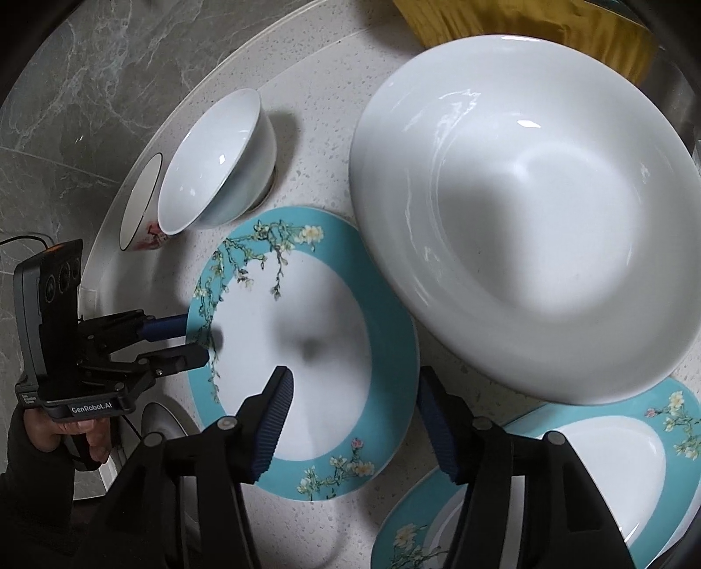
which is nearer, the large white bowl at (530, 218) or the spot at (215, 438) the spot at (215, 438)
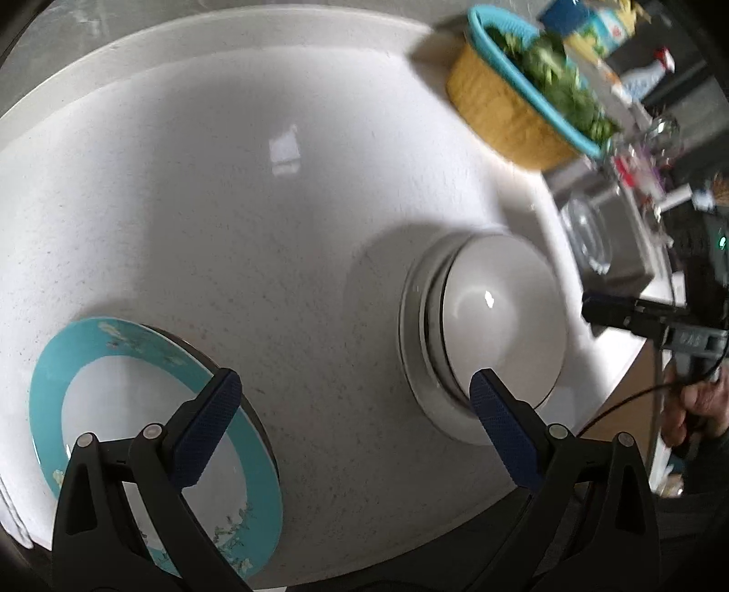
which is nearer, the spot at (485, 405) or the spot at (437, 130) the spot at (485, 405)
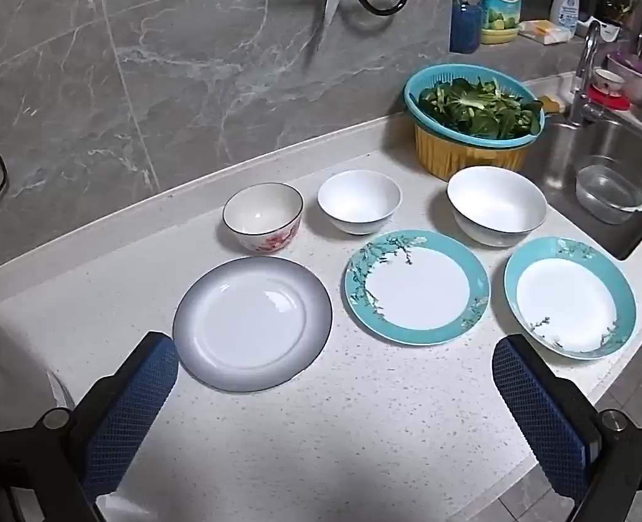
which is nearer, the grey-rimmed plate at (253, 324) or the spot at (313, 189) the grey-rimmed plate at (253, 324)
